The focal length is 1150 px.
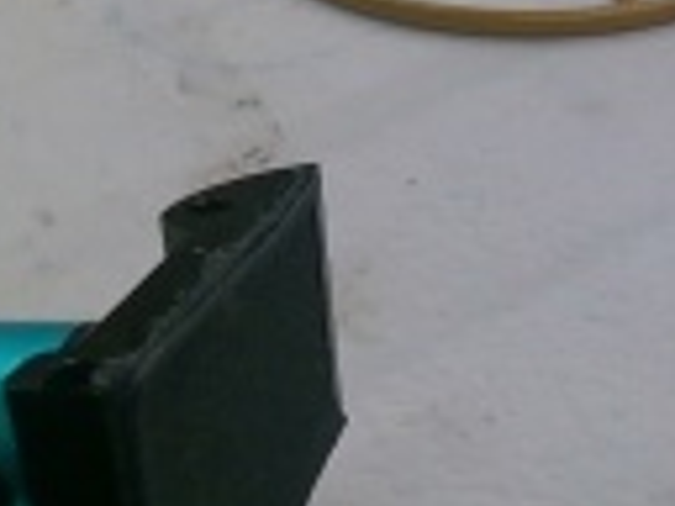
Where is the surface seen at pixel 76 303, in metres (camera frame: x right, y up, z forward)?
(-0.040, -0.008, 0.199)

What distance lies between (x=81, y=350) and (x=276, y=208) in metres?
0.022

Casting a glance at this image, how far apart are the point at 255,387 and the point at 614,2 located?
0.163 metres

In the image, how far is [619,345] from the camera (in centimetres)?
17.4

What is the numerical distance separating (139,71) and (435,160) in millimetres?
66

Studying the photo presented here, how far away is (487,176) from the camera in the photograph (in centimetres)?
20.4

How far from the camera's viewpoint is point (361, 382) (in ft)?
0.583

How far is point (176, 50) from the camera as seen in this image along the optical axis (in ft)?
0.801

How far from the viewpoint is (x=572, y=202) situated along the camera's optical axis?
0.197 metres

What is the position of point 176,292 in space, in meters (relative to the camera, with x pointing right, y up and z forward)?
(-0.010, -0.003, 0.084)

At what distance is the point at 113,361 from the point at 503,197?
0.433 ft

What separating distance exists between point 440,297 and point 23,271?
69 millimetres

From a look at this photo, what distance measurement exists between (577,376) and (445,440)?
22 mm

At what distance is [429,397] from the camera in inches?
6.83

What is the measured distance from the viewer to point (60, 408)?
2.97 inches

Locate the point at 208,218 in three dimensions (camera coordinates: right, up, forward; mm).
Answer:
(-10, 3, 97)

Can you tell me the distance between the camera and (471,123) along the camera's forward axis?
0.215 meters

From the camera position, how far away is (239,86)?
23.3 centimetres
